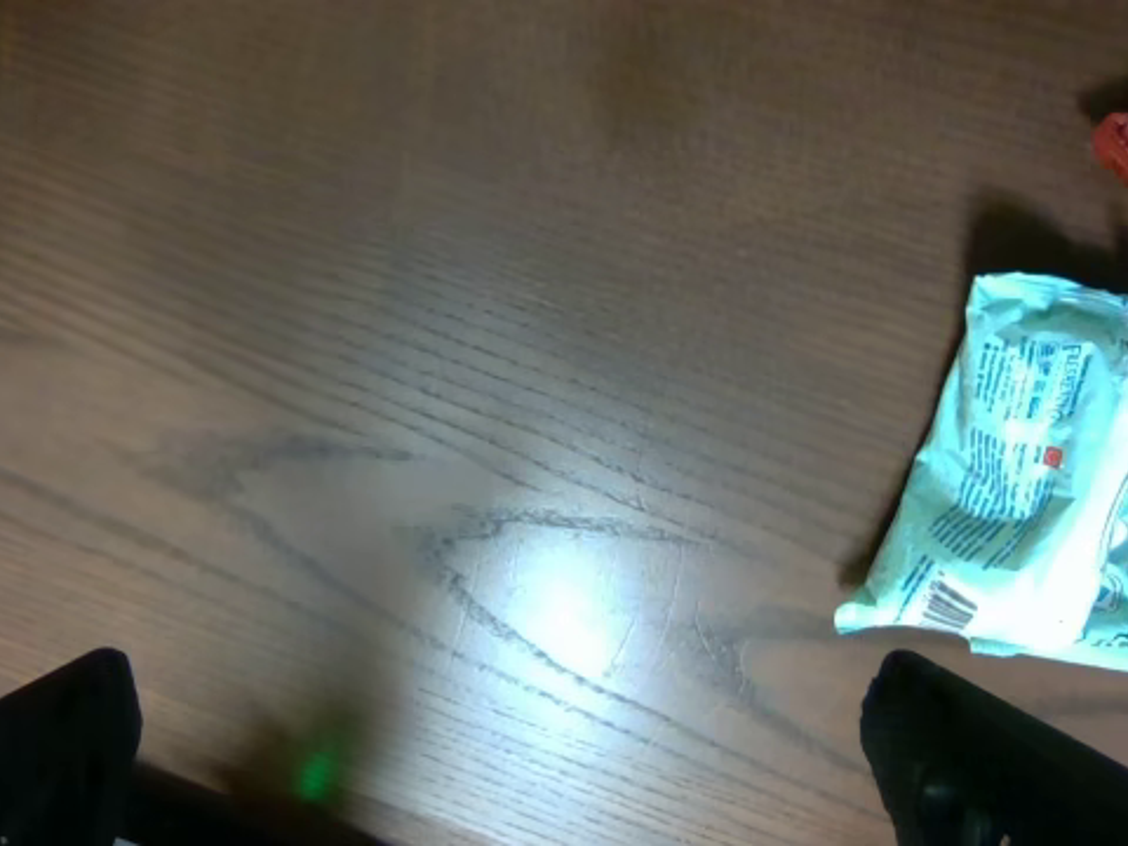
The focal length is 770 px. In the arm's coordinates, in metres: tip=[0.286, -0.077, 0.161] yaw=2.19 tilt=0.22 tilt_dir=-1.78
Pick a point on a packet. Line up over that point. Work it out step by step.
Packet: at (1086, 377)
Where the gripper would land: (570, 377)
Offset right in the picture ≈ 0.135 m
Offset up in the picture ≈ 0.017 m
Picture right, in the arm's axes = (cos(yaw), sin(yaw)) = (cos(2.19), sin(2.19)) = (-0.580, 0.814)
Picture up, in the arm's axes = (-sin(yaw), cos(yaw)) = (-0.814, -0.580)
Move = offset right × picture right + offset up × picture up = 0.135 × (-0.580, 0.814) + 0.017 × (-0.814, -0.580) = (-0.092, 0.100) m
Goal = tip + move = (0.286, -0.077) + (-0.092, 0.100) = (0.194, 0.023) m
Distance to move = √((-0.092)² + 0.100²) = 0.136 m
Lined up before moving (within 0.02 m)? 0.136 ≥ 0.02, so no
